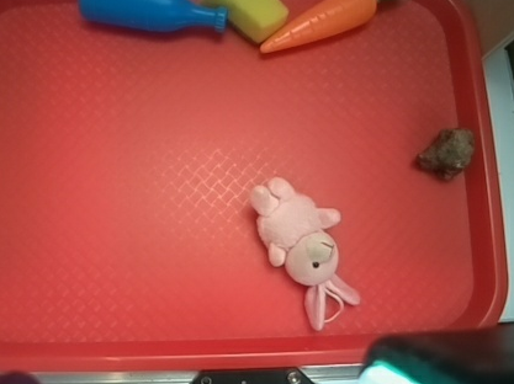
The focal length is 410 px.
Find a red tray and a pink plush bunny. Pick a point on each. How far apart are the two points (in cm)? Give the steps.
Red tray: pixel (86, 198), depth ~ 30.8 cm
Pink plush bunny: pixel (302, 246), depth ~ 28.6 cm
Gap in the image plane ~ 16.3 cm
Depth gap = 30.8 - 28.6 = 2.2 cm
Straight-line distance = sqrt(gap in the image plane**2 + depth gap**2) = sqrt(16.3**2 + 2.2**2) = 16.4 cm
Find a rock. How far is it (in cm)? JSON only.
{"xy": [449, 153], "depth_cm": 29.5}
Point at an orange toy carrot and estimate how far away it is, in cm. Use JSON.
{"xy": [327, 16], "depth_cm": 30.2}
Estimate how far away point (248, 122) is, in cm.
31.6
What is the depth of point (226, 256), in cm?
30.6
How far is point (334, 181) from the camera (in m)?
0.31
